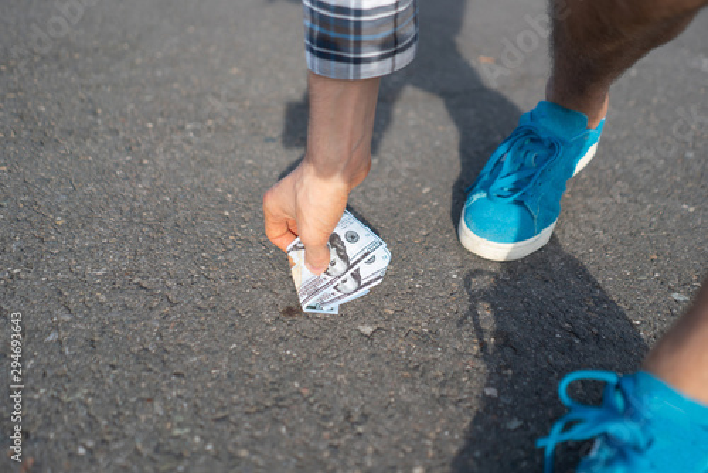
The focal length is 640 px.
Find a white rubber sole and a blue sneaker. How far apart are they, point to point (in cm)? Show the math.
White rubber sole: at (516, 247), depth: about 71.6 cm
Blue sneaker: at (526, 183), depth: about 73.3 cm
Gap across the image: about 7.5 cm
Depth gap = 73.3 - 71.6 = 1.7 cm
Total distance = sqrt(gap across the image^2 + depth gap^2) = sqrt(7.5^2 + 1.7^2) = 7.7 cm
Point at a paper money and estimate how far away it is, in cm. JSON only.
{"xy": [341, 269], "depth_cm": 69.5}
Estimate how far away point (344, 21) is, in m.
0.515
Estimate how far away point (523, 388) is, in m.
0.604
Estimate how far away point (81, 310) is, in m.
0.647
